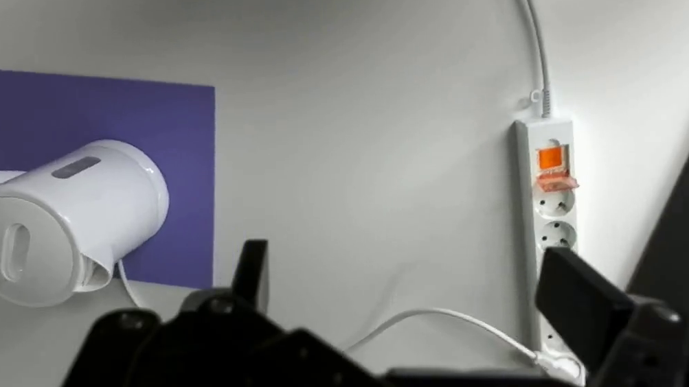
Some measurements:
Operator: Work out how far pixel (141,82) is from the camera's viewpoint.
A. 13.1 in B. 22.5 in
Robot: B
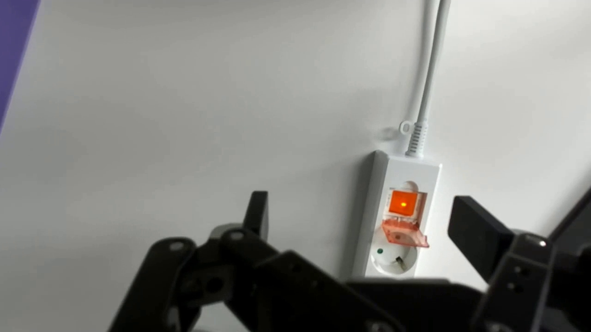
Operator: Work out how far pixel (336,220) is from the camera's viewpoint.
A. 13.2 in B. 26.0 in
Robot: A
